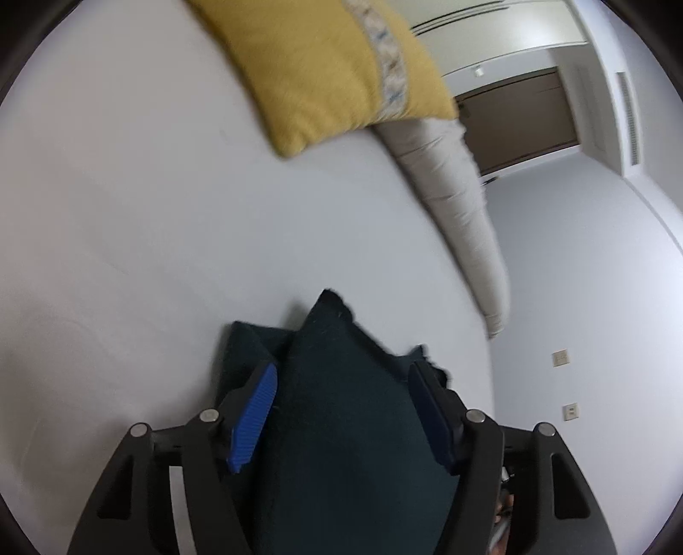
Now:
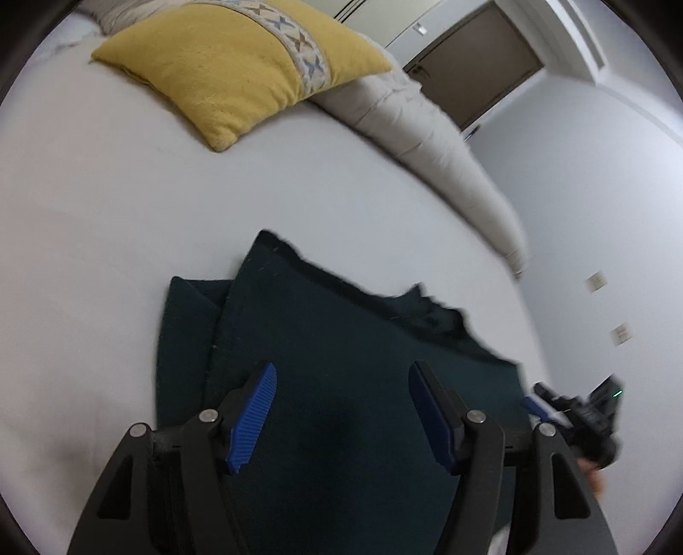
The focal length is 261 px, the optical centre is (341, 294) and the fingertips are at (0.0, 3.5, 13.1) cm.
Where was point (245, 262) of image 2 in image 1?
[308, 321]
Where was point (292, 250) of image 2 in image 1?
[350, 315]
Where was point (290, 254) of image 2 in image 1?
[348, 318]
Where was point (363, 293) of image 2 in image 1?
[384, 352]
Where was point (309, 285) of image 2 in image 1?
[350, 345]
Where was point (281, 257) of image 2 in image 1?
[342, 321]
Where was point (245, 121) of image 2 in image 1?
[319, 134]
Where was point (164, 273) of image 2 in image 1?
[223, 313]
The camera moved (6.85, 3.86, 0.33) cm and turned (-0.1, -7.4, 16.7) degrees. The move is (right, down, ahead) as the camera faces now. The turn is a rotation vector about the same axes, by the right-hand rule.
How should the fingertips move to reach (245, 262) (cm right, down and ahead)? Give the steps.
Same point in image 1: (308, 321)
Lens distortion: small
With the camera's turn undone = (308, 321) rotated by (0.1, 7.4, -16.7) degrees = (350, 324)
Parallax in x = 350 - 245 = 105 px
Pixels from centre = 350 - 341 = 9 px
Depth = (focal length * move right - pixels from centre * move ahead) / parallax = (261 * 6.85 - 9 * 0.33) / 105 = (1787.85 - 2.97) / 105 = 1784.88 / 105 = 17.0 cm
Right of the camera ≈ -6.6 cm
Down from the camera ≈ -2.2 cm
Offset = (right, down, depth) - fingertips = (-6.6, -2.2, 17.0) - (0.0, 3.5, 13.1) = (-6.6, -5.7, 3.9) cm
Between the fingers? no
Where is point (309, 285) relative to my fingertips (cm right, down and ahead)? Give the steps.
Same point in image 1: (350, 345)
Lens distortion: small
With the camera's turn undone = (350, 345) rotated by (0.1, 7.4, -16.7) degrees = (398, 336)
Parallax in x = 398 - 309 = 89 px
Pixels from centre = 398 - 341 = 57 px
Depth = (focal length * move right - pixels from centre * move ahead) / parallax = (261 * 6.85 - 57 * 0.33) / 89 = (1787.85 - 18.81) / 89 = 1769.04 / 89 = 19.9 cm
Right of the camera = (x - centre x) * depth / focal length = (309 - 341) * 19.9 / 261 = -2.4 cm
Down from the camera = (y - centre y) * depth / focal length = (285 - 294) * 19.9 / 261 = -0.7 cm
Offset = (right, down, depth) - fingertips = (-2.4, -0.7, 19.9) - (0.0, 3.5, 13.1) = (-2.4, -4.2, 6.8) cm
Between the fingers? no
